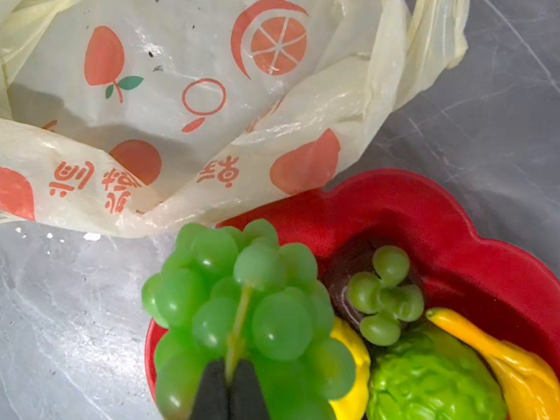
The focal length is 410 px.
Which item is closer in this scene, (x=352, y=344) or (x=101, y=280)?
(x=352, y=344)

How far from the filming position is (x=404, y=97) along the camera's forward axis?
193mm

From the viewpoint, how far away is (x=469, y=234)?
10.11 inches

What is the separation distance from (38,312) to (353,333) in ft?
0.765

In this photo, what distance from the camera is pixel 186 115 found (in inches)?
11.95

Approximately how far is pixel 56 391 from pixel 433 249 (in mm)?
284

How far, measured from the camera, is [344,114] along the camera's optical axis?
8.36 inches

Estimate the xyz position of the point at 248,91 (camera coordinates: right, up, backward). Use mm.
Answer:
(-24, 85, -303)

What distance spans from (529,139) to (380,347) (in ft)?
0.556

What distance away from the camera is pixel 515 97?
30.3 centimetres

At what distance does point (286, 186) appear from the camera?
222 mm

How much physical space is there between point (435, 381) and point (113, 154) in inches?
9.73

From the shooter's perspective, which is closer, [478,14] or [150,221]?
[150,221]

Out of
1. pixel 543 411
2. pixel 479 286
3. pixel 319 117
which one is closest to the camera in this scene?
pixel 319 117

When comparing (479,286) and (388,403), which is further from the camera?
(479,286)

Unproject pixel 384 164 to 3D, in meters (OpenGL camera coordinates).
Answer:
(0.072, 0.033, -0.305)

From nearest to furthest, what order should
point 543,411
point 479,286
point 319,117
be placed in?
point 319,117 < point 543,411 < point 479,286

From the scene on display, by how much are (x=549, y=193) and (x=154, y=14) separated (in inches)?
12.08

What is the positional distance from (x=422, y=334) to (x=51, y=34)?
336 mm

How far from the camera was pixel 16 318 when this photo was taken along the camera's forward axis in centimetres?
30.8

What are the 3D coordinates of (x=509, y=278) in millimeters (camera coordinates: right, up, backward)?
(129, -34, -266)

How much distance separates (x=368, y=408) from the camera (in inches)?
10.50

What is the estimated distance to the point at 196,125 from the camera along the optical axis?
304 mm
